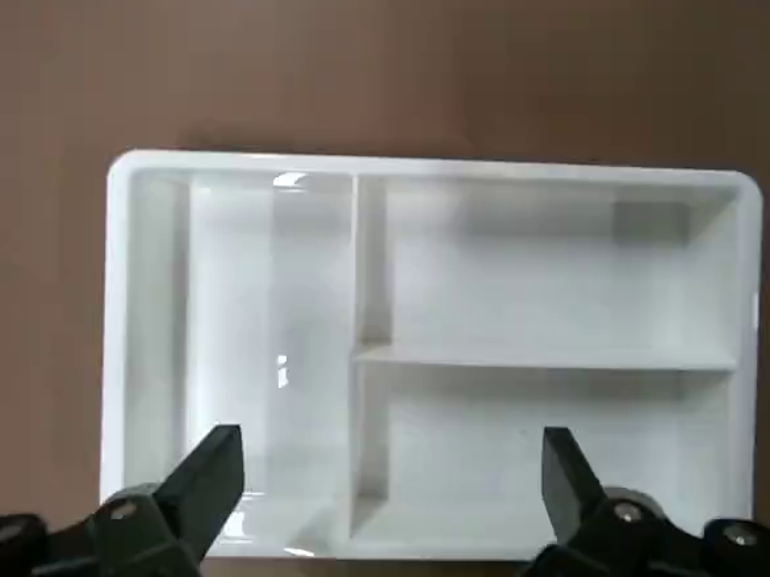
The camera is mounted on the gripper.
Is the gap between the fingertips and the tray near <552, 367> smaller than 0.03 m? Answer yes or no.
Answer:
No
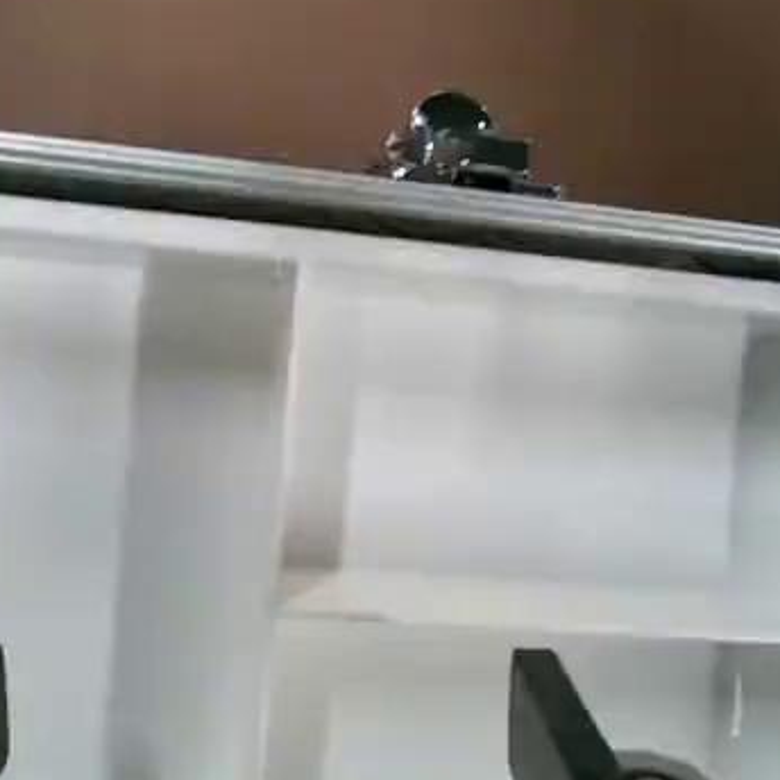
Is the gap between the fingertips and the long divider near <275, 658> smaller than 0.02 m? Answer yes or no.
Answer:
No
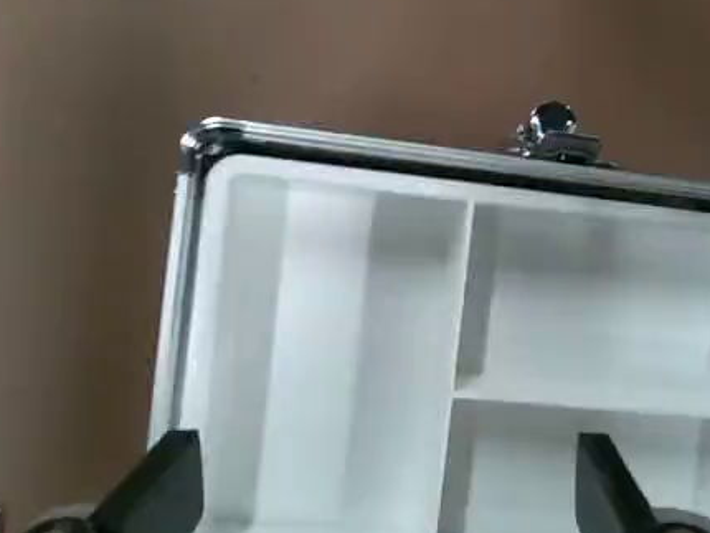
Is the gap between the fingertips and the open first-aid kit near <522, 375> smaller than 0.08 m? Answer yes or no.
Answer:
No
